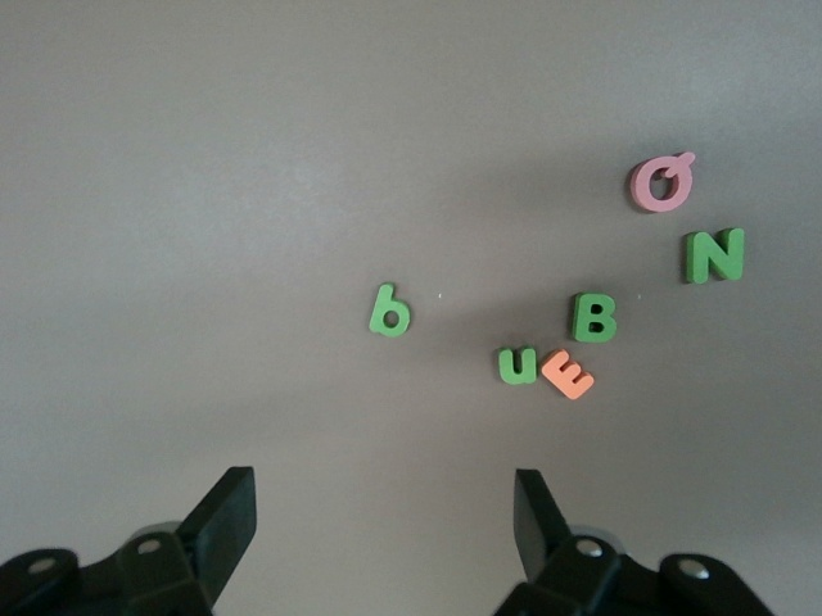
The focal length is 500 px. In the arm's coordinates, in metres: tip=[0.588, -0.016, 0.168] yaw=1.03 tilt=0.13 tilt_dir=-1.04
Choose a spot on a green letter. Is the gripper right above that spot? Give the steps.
Green letter: pixel (595, 326)
Where the gripper would land: (415, 354)
Offset right in the picture ≈ 0.118 m
Offset up in the picture ≈ 0.019 m
Picture right, in the arm's axes = (cos(yaw), sin(yaw)) = (cos(1.03), sin(1.03)) = (0.515, 0.857)
Picture up, in the arm's axes = (-sin(yaw), cos(yaw)) = (-0.857, 0.515)
Move = offset right × picture right + offset up × picture up = 0.118 × (0.515, 0.857) + 0.019 × (-0.857, 0.515) = (0.044, 0.111) m
Goal = tip + move = (0.588, -0.016) + (0.044, 0.111) = (0.632, 0.095) m
Distance to move = √(0.044² + 0.111²) = 0.119 m
Lined up (within 0.02 m)? 0.119 ≥ 0.02, so no
